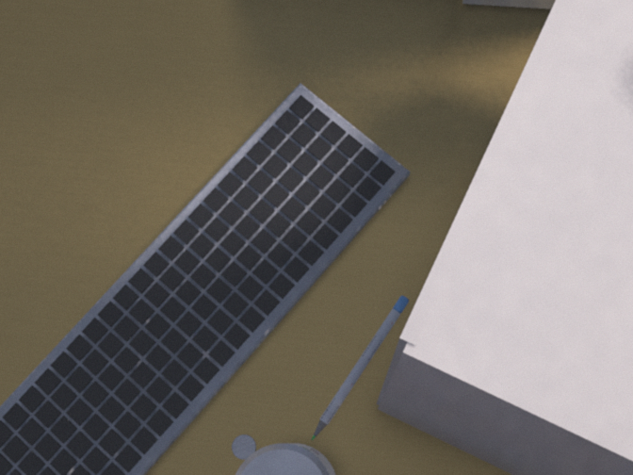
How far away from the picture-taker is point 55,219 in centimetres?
79.0

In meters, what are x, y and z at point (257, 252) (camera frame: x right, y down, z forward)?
(-0.051, 0.013, 0.759)

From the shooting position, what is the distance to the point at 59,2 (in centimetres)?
83.9

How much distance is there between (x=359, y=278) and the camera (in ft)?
2.503

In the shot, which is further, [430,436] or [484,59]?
[484,59]

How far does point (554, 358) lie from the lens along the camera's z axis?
0.871 ft

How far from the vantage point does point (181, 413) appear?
730mm

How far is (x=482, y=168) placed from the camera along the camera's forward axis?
280 millimetres

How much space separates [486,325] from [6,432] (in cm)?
57.3

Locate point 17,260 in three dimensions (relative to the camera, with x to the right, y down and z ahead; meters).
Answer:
(-0.266, 0.021, 0.783)

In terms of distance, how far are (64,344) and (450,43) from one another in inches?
17.25

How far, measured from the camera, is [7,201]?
31.33 inches

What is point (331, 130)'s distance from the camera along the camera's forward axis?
0.777 metres

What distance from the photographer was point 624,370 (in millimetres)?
264

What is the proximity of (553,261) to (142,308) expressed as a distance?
0.529m

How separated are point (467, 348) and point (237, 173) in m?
0.526

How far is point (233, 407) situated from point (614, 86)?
526 mm

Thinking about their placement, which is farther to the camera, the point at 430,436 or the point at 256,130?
the point at 256,130

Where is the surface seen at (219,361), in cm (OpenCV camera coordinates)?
(-8.1, 10.4, 73.6)

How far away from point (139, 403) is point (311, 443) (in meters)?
0.147
